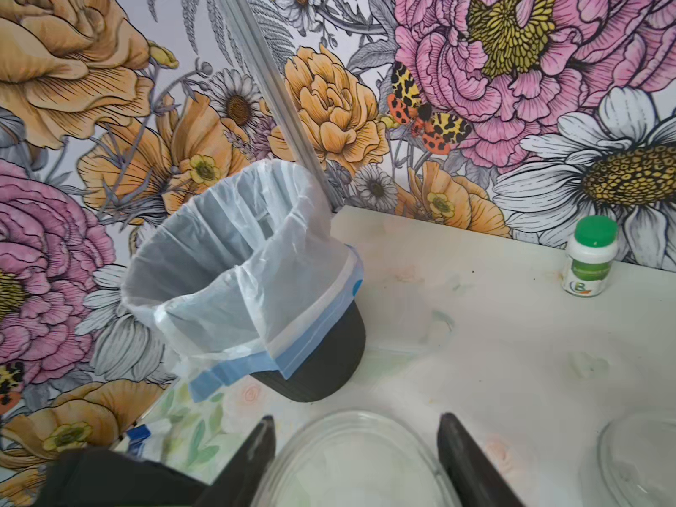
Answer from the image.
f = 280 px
Sliding the camera sideways to get the white green-capped bottle at [590, 250] out of the shot quickest, which way should it move, left or right?
Answer:
left
Moving the white green-capped bottle at [590, 250] which way, right or left, would make it less off-centre in the picture?
Answer:
left
